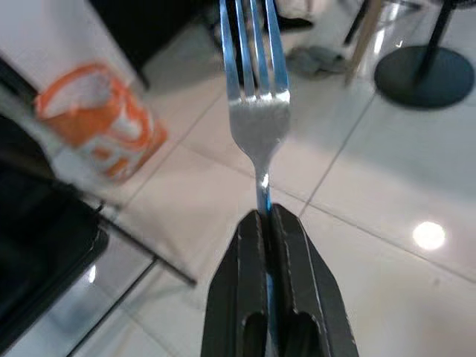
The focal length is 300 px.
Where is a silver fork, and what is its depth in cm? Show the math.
Location: (258, 111)
Endpoints: (229, 111), (288, 105)
Size in the image = √((288 - 229)² + (111 - 105)²) = 59 px
Actual size ≈ 2.3 cm
Depth = focal length × actual size / size in the image = 300 × 2.3 / 59 = 11.7 cm
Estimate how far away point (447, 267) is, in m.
0.75
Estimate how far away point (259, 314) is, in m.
0.06
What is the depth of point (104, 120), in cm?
88.2
